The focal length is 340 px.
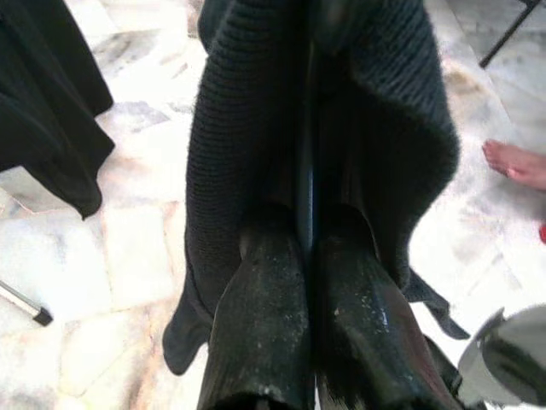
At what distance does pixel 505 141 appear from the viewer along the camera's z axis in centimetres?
97.2

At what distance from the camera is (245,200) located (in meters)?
0.085

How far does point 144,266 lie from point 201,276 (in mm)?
757

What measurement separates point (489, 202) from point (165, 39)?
1090 millimetres

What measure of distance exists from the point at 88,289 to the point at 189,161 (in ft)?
2.731

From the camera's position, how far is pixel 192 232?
0.306 ft

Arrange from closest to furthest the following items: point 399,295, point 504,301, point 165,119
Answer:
point 399,295 < point 504,301 < point 165,119

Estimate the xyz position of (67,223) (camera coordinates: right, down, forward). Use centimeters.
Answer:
(-50.6, 3.9, 84.4)

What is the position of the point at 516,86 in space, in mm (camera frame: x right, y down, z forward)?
(754, -374, 1061)

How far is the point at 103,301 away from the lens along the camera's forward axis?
76.6 cm

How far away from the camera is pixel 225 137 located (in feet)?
0.228

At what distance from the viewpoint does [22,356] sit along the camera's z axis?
716 mm

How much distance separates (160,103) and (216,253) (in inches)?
40.12

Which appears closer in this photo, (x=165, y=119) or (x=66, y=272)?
(x=66, y=272)

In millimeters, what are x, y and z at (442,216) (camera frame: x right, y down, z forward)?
(426, 23, 865)

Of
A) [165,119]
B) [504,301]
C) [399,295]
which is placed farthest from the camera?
[165,119]

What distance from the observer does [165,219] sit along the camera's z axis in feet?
2.800

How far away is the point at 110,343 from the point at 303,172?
2.624ft

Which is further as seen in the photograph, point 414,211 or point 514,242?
point 514,242

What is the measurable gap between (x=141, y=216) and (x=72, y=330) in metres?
0.288

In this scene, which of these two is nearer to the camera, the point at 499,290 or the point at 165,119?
the point at 499,290

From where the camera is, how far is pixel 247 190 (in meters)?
0.084

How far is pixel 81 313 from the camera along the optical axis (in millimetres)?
755
